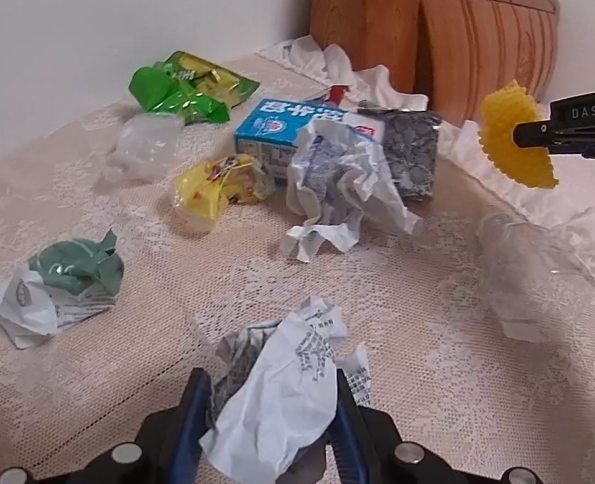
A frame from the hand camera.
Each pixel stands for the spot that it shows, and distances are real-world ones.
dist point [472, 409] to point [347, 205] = 15 cm.
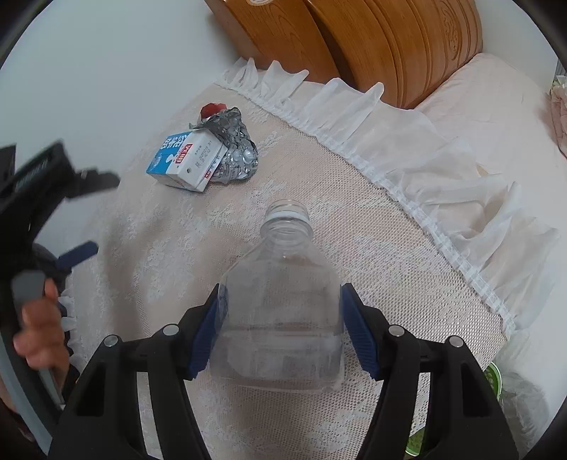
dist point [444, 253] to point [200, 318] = 16 cm.
